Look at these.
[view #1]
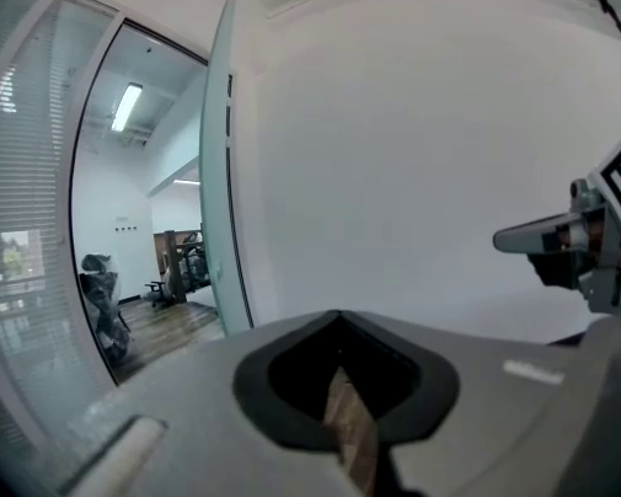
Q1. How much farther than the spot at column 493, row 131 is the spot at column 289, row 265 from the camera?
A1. 69.5 cm

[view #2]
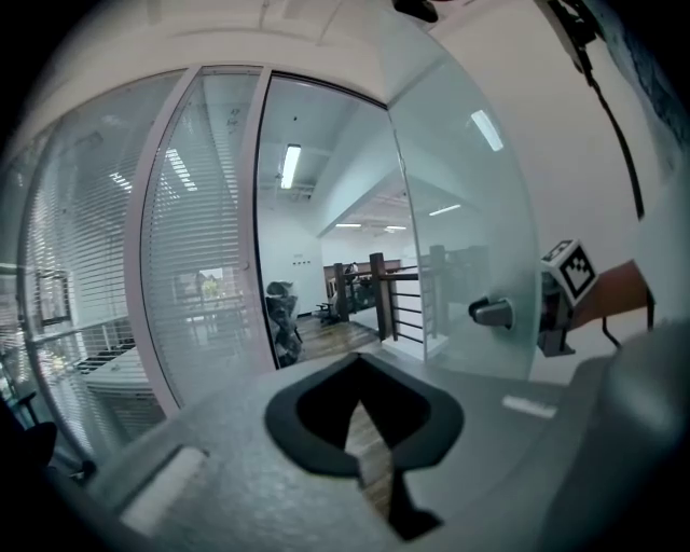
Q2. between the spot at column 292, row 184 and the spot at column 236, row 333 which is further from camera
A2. The spot at column 292, row 184

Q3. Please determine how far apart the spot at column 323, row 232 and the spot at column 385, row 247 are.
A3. 201.5 cm

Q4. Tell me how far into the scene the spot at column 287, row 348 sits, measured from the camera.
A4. 149.4 cm

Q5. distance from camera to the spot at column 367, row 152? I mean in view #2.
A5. 183.7 cm

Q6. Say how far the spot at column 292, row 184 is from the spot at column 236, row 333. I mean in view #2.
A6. 384.2 cm

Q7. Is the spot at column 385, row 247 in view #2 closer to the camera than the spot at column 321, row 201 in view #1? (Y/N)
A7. N

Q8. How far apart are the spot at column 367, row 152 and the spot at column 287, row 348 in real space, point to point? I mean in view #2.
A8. 253.4 cm

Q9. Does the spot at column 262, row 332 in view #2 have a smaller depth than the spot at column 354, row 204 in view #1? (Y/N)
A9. Y

